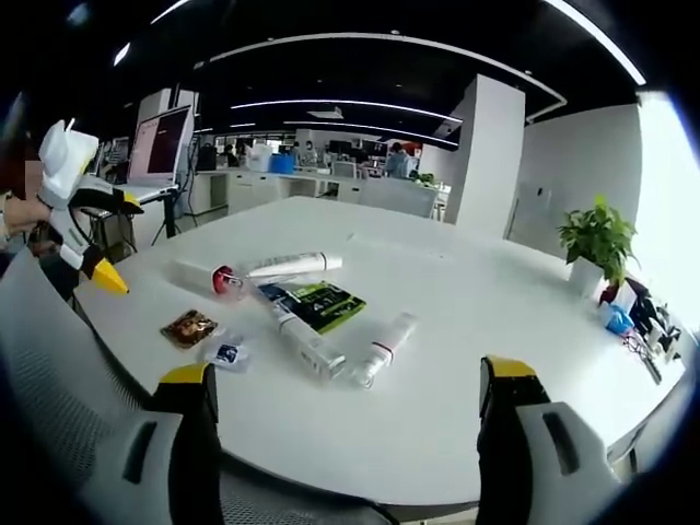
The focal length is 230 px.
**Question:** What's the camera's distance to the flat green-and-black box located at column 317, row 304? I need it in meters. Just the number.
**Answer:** 0.331

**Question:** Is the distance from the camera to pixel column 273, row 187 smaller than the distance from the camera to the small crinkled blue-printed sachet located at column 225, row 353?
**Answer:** no

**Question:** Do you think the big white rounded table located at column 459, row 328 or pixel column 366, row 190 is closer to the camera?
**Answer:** big white rounded table located at column 459, row 328

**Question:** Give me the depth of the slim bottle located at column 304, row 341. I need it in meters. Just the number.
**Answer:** 0.225

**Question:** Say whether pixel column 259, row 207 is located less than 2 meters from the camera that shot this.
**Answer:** yes

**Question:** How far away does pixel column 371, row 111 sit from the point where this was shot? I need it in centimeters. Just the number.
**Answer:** 453.1

